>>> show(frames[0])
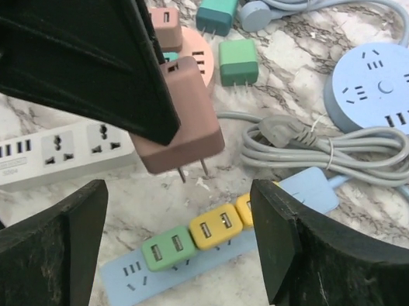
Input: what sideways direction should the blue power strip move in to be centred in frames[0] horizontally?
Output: right
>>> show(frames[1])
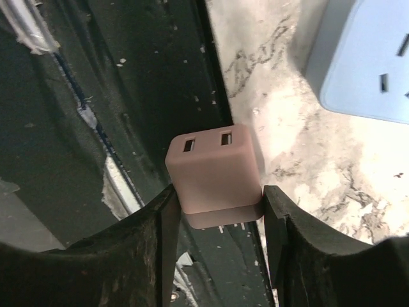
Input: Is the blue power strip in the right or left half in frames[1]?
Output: right
